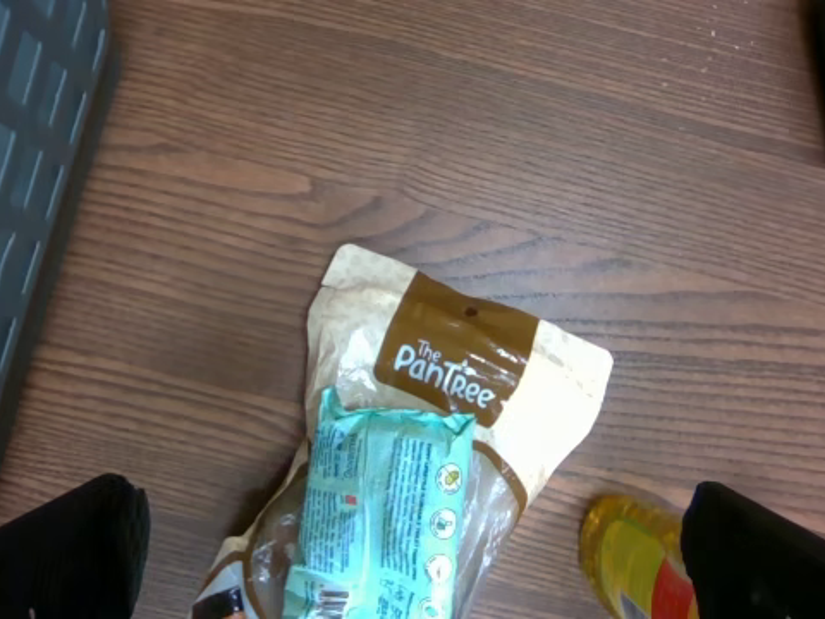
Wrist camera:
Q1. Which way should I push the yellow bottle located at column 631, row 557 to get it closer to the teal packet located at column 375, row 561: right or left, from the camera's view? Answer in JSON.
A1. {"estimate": "left"}

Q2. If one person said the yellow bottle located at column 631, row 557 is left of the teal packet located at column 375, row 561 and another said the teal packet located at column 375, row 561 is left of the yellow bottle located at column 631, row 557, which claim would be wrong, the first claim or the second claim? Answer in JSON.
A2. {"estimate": "the first claim"}

